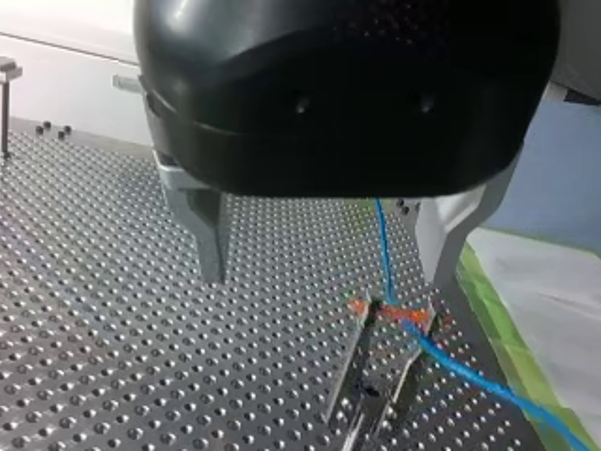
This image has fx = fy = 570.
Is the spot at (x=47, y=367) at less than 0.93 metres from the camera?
Yep.
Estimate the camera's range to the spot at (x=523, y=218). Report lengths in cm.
The depth is 98.9 centimetres.
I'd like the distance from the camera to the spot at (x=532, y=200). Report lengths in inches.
The depth is 40.5 inches.
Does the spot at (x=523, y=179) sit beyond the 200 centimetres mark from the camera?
Nope.
